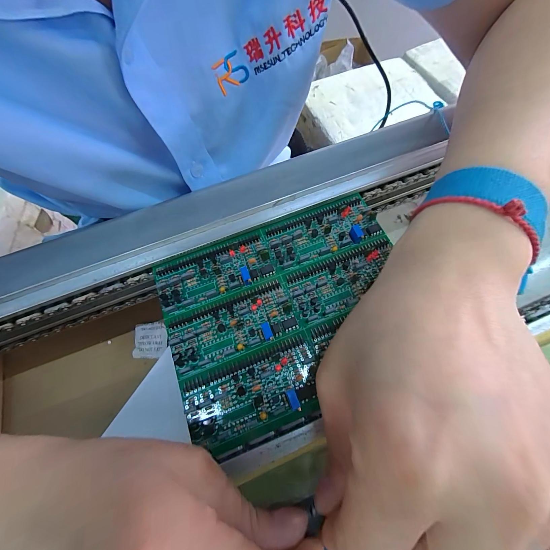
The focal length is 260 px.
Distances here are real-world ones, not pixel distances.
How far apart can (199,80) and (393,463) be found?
0.22 metres

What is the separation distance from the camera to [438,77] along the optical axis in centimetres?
60.3

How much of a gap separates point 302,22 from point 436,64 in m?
0.68

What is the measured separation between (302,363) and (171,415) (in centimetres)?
15.4

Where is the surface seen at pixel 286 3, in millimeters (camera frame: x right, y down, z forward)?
(7, -153, 146)

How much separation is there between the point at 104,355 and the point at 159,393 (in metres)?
0.07

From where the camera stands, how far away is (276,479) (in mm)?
124

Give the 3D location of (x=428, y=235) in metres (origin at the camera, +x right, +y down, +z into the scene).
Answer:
(0.061, -0.016, 0.103)

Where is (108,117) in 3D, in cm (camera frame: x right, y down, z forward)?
(-10.2, -9.6, 15.8)

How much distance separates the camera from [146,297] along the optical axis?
0.21 metres

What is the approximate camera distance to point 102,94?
0.15 metres

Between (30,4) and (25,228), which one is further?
(25,228)

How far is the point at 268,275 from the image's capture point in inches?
7.08

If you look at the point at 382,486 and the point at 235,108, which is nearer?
the point at 382,486

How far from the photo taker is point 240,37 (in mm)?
165

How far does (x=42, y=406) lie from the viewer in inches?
9.73

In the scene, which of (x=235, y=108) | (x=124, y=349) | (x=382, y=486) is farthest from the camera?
(x=124, y=349)

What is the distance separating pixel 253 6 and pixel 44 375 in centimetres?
35.2

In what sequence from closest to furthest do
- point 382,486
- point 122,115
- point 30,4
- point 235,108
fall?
point 382,486 < point 30,4 < point 122,115 < point 235,108

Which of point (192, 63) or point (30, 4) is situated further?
point (192, 63)

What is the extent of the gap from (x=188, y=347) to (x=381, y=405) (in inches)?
4.92

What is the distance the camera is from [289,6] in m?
0.15

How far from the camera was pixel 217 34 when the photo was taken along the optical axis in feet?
0.53
